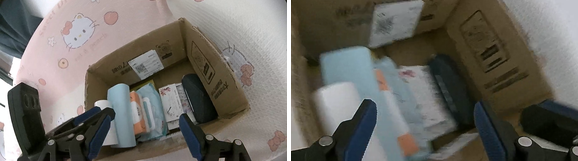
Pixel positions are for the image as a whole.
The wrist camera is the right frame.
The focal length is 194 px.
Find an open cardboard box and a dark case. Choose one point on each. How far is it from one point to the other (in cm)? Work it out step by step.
Open cardboard box: pixel (499, 45), depth ≈ 30.3 cm
Dark case: pixel (451, 86), depth ≈ 36.2 cm
Gap across the image ≈ 10.4 cm
Depth gap = 36.2 - 30.3 = 5.9 cm
Distance = sqrt(gap across the image^2 + depth gap^2) = sqrt(10.4^2 + 5.9^2) = 12.0 cm
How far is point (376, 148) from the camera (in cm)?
17.7
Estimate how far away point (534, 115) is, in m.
0.18
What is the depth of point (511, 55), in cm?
28.7
